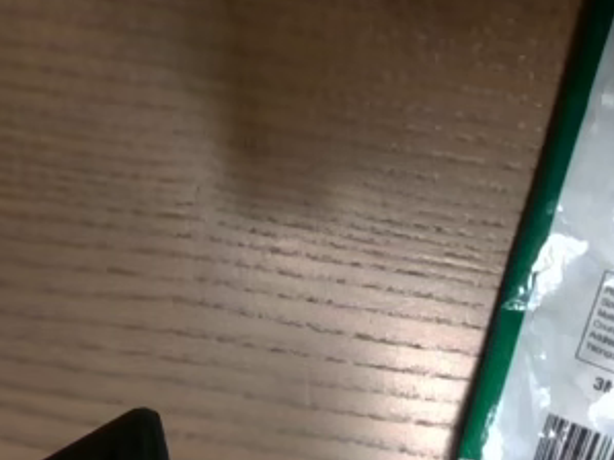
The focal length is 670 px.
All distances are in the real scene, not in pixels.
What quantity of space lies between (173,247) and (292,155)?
0.111 feet

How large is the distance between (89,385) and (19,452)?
0.092ft

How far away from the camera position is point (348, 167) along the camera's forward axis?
0.14 meters

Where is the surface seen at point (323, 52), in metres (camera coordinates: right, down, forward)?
(0.004, -0.034, 0.130)

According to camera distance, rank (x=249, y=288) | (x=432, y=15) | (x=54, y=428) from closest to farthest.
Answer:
(x=432, y=15), (x=249, y=288), (x=54, y=428)

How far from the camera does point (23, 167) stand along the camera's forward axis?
0.15 m

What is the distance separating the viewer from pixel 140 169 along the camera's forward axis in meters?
0.15

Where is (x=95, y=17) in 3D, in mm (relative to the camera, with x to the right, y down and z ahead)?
(-39, -41, 136)

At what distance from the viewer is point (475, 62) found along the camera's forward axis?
0.410ft

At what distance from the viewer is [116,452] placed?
0.09 meters

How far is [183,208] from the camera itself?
147 millimetres

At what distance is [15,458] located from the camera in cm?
18.0

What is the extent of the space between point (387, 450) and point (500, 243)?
0.06 metres

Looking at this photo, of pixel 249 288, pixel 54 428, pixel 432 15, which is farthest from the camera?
pixel 54 428

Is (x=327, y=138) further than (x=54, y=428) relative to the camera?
No

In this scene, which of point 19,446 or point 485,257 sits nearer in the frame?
point 485,257

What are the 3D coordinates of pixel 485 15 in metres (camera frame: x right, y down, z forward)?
(0.034, -0.041, 0.121)

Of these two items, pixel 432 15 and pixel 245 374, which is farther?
pixel 245 374

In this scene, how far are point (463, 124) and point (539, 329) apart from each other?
0.05 m

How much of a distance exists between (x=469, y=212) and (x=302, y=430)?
6.7 centimetres

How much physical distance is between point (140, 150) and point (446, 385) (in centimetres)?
8.4

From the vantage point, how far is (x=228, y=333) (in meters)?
0.16

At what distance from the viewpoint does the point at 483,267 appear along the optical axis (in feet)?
0.46
